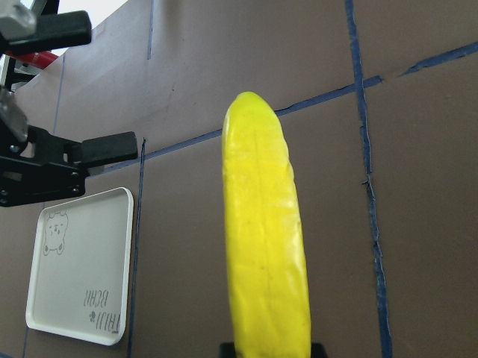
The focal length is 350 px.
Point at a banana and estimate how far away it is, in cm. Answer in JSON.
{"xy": [264, 244], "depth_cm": 12.2}
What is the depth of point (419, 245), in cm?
31.9
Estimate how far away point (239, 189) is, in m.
0.129
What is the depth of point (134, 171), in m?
0.637
